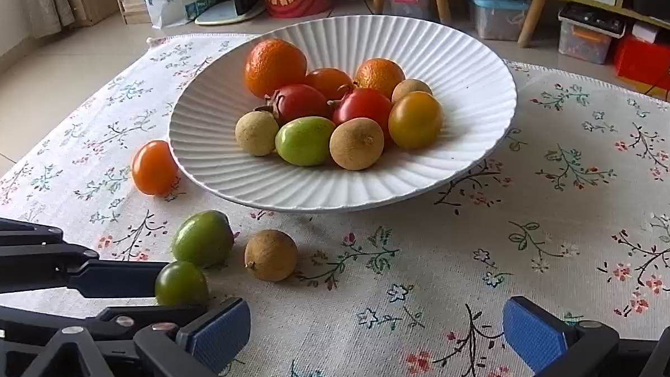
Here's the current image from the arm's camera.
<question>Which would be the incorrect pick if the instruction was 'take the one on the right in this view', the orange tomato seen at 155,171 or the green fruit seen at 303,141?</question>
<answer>The orange tomato.</answer>
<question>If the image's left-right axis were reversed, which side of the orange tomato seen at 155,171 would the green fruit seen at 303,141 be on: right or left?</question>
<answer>Left.</answer>
